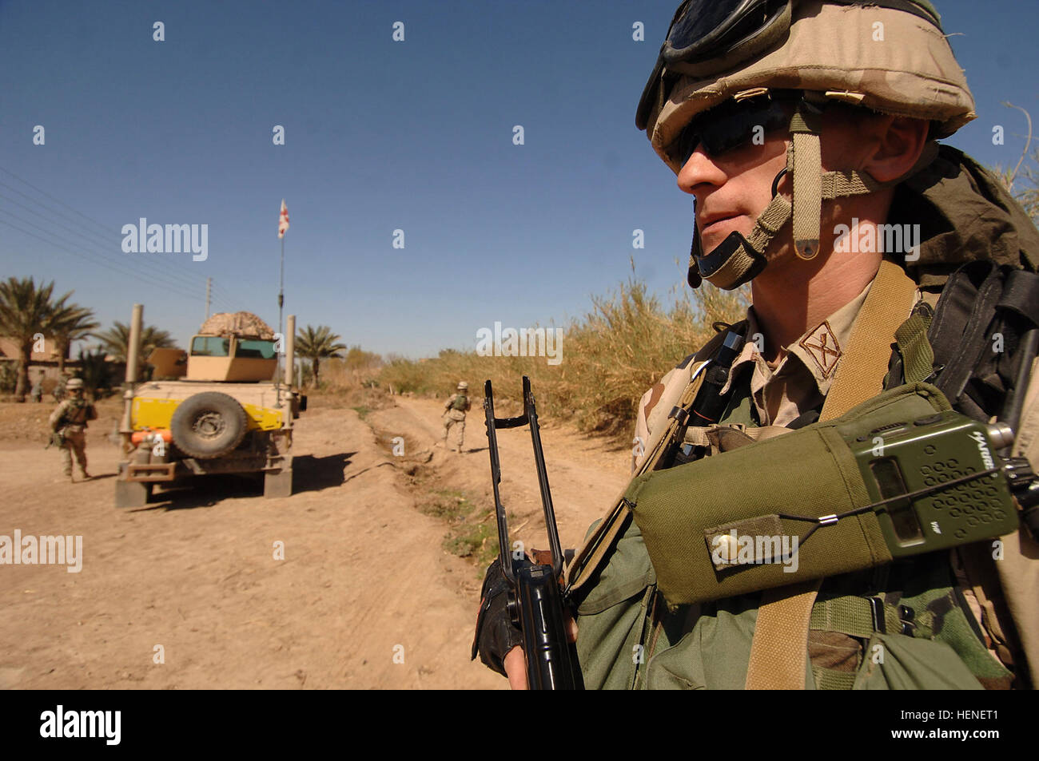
From the camera's point of view, is the rifle more than 100 centimetres away? (Y/N) N
farther from camera: the black glove or the green tactical vest at column 724, row 628? the black glove
Can you tell me which is farther away, the spot at pixel column 812, row 6 or the spot at pixel column 1033, row 468? the spot at pixel column 812, row 6
How far from the camera would you say the spot at pixel column 897, row 86 is, in cm? Spell it out. sixty-five centimetres
does the spot at pixel column 934, row 504 sit further than 30 centimetres away from the lens
(Y/N) Y
